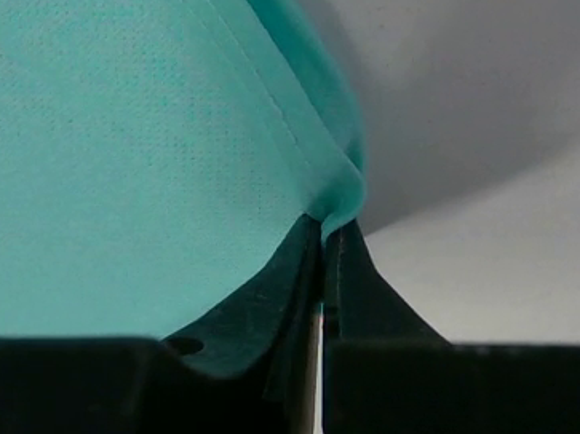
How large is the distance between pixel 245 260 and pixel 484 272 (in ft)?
0.20

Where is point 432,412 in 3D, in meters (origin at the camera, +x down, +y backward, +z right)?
(0.010, -0.032, 0.007)

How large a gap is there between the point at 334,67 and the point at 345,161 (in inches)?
0.89

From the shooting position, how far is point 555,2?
11.2cm

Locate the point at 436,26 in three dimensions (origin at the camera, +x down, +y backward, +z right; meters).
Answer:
(-0.037, -0.118, 0.029)

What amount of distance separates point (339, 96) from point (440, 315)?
7.2 centimetres

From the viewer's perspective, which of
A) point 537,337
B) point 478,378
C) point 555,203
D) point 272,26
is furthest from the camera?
point 537,337

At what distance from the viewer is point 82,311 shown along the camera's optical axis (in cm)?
18.3

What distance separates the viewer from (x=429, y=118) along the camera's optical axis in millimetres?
131

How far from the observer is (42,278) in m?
0.17

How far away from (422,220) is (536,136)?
0.109 ft

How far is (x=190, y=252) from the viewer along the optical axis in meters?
0.16

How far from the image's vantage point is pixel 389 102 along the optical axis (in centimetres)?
12.9

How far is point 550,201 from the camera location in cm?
14.2

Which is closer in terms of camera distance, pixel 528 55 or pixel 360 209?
pixel 528 55

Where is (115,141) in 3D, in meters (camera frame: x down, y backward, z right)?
(-0.017, -0.144, -0.039)

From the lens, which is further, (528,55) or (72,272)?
(72,272)

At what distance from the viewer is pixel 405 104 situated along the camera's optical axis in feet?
0.42

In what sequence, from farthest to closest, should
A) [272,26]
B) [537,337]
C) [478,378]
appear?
1. [537,337]
2. [272,26]
3. [478,378]

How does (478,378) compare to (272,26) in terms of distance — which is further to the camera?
(272,26)

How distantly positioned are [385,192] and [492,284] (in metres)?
0.04

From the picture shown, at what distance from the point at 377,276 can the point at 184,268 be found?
0.249 ft

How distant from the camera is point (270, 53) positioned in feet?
0.40
